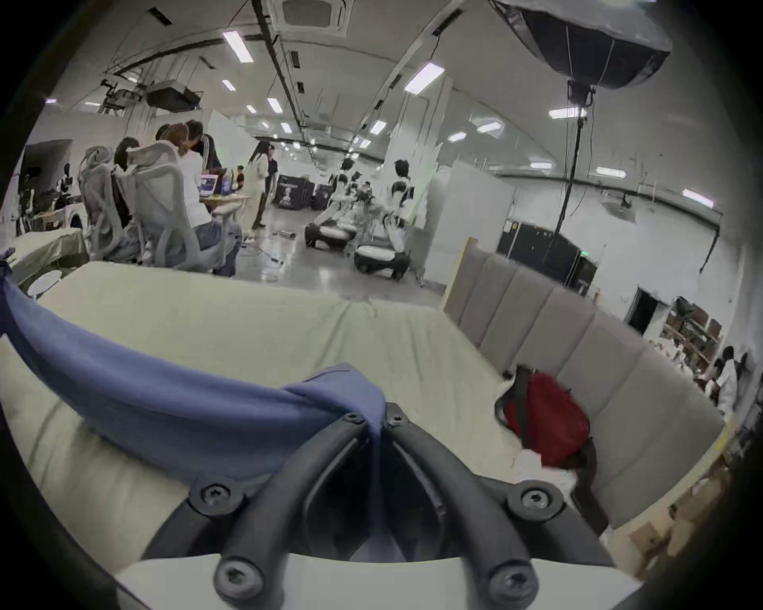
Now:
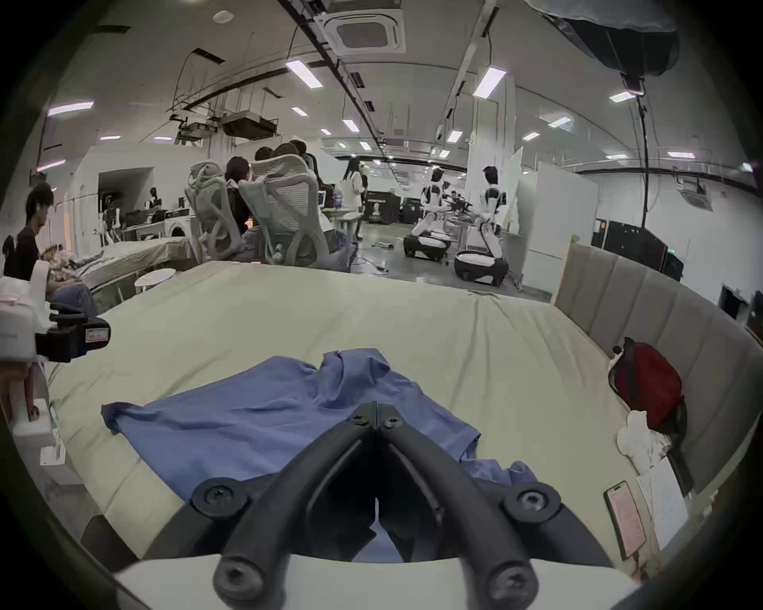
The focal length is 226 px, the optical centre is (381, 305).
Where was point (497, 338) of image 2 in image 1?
[349, 364]
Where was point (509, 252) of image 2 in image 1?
[414, 245]
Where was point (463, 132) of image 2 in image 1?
[387, 124]
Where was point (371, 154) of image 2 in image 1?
[291, 137]
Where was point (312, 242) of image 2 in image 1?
[182, 239]
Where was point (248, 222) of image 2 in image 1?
[132, 212]
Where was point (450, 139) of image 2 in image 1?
[372, 130]
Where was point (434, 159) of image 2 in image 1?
[355, 148]
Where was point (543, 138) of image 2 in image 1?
[468, 140]
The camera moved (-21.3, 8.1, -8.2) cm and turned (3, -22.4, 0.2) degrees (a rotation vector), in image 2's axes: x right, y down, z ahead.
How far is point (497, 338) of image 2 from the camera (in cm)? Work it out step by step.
In image 1: (349, 364)
Lens distortion: too large to triangulate
Depth by eye ≈ 62.5 cm
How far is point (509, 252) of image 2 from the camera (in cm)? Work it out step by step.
In image 1: (414, 245)
Lens distortion: too large to triangulate
Depth by eye ≈ 310.6 cm
